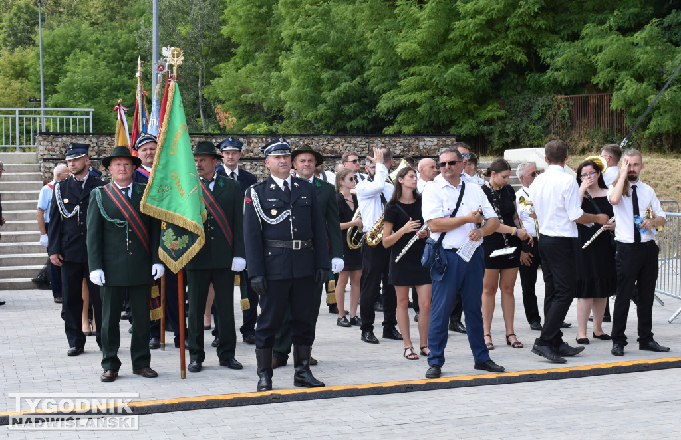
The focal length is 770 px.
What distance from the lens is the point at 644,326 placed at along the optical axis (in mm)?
7957

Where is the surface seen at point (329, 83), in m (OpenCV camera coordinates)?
(-0.47, -5.86, 32.88)

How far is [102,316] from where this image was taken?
718cm

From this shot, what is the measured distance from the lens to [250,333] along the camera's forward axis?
8.66 meters

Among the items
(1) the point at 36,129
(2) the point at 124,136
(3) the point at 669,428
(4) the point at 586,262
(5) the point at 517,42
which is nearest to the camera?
(3) the point at 669,428

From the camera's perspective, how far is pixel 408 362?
758 centimetres

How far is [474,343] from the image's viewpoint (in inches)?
279

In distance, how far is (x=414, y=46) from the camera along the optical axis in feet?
94.1

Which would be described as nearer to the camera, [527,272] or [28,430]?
[28,430]

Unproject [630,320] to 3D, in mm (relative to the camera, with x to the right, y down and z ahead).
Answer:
(3778, 1303, 9984)

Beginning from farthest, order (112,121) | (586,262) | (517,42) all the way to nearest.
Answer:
(112,121) > (517,42) > (586,262)

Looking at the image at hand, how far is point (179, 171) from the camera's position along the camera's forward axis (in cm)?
697

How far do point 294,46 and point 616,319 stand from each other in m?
28.0

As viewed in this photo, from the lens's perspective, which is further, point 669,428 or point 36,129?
point 36,129

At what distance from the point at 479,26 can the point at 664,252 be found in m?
18.1

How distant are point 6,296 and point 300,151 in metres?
7.50

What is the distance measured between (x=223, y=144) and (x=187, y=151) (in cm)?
221

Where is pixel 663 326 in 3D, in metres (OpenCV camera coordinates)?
(4.02, 1.32, 9.56)

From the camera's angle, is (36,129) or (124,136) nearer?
(124,136)

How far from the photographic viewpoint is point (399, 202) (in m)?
7.77

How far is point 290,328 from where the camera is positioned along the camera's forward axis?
7.65 metres

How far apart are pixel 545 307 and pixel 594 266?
32.9 inches

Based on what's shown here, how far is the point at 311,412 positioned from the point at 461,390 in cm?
142
